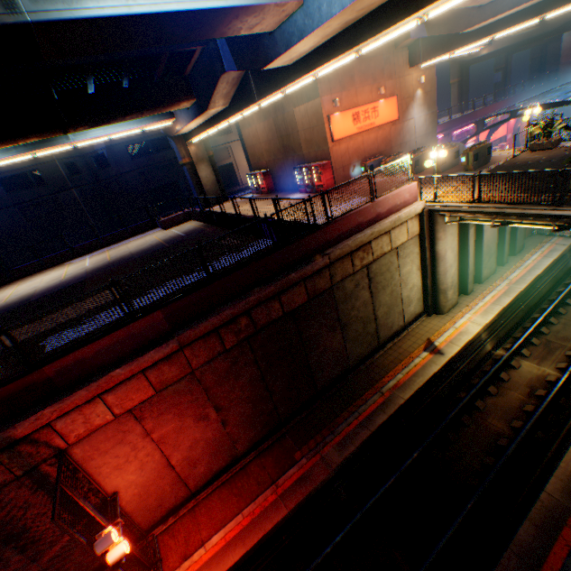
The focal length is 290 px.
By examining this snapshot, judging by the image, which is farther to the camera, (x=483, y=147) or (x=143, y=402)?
(x=483, y=147)

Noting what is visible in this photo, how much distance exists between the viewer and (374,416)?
37.9 feet

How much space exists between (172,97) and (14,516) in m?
19.6

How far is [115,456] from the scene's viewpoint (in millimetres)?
8639

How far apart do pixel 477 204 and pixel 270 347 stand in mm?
9898

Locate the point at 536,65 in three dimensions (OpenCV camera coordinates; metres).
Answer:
(49.80, -43.68, 57.18)

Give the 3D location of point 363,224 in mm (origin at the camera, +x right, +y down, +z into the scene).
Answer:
(3224, -2543, 11984)

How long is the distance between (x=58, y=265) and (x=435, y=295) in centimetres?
2861

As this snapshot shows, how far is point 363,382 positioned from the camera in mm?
13109

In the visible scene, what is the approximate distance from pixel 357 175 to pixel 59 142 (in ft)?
66.8

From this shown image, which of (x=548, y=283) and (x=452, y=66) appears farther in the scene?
(x=452, y=66)

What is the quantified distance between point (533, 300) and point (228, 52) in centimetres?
2033

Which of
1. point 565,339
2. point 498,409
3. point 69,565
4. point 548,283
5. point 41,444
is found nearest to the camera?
point 41,444

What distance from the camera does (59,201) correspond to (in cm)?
3194

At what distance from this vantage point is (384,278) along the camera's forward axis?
13.4m

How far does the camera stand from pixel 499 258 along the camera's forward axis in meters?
17.9

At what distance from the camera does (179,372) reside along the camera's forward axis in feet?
29.6

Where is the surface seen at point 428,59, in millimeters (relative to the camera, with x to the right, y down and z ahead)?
(10024, -15912, 20262)

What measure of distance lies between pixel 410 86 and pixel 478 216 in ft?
52.6

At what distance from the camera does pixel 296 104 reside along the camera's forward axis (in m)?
20.2

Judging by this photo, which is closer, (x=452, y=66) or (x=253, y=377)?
(x=253, y=377)

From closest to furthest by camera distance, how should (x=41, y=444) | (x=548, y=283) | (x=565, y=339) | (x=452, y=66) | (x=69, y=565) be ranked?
(x=41, y=444) < (x=69, y=565) < (x=565, y=339) < (x=548, y=283) < (x=452, y=66)

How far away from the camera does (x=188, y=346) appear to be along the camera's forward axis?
8.97m
